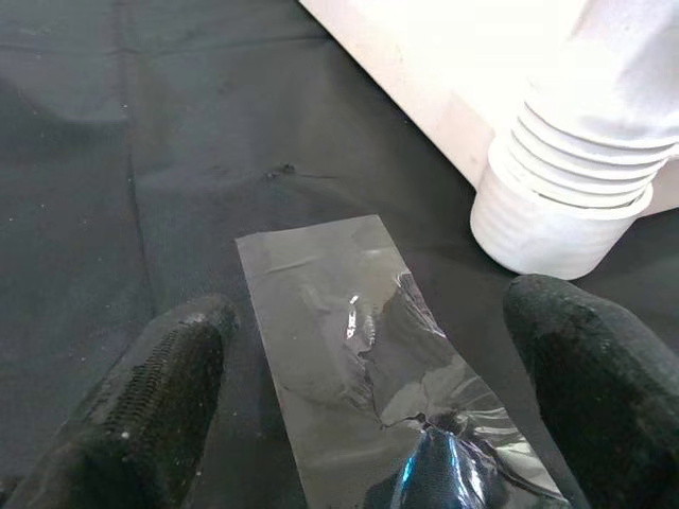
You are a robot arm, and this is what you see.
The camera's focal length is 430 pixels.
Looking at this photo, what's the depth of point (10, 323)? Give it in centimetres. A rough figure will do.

15

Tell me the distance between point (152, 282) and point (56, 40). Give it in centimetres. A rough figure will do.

25

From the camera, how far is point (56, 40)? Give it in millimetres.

303

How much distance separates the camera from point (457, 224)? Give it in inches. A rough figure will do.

8

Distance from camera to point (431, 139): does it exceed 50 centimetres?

No

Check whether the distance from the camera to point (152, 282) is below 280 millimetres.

Yes

